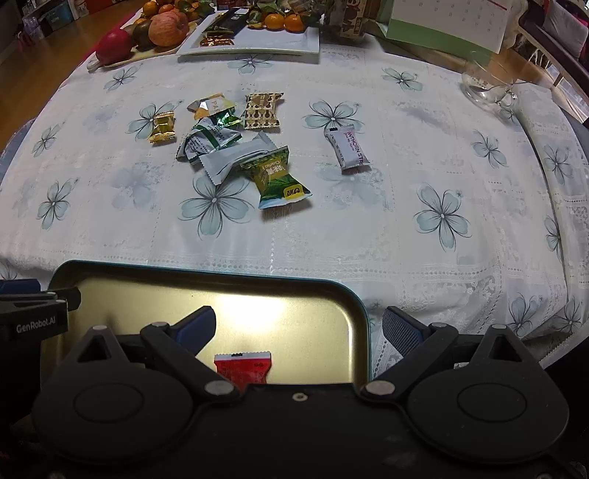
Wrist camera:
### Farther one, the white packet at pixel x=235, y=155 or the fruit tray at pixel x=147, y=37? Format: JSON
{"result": "fruit tray"}

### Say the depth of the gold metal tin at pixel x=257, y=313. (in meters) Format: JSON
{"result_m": 0.229}

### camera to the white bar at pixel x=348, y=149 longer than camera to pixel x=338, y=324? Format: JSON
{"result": true}

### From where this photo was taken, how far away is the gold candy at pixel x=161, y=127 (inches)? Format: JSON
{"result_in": 11.4}

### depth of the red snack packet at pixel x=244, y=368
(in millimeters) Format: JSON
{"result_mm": 203}

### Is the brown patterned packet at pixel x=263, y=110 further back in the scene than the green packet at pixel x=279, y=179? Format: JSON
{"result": true}

